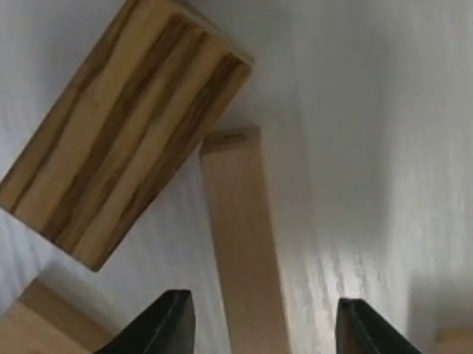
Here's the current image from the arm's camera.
In photo terms, if a rope tied to the thick block at pixel (160, 78) is pulled rightwards, does the thick block at pixel (160, 78) move away from the centre or toward the centre?
toward the centre

Suppose a robot must pull the thick block at pixel (160, 78), not push it, so it ends up further off-centre in the image. Which side of the thick block at pixel (160, 78) should the gripper hold, right or left?
left

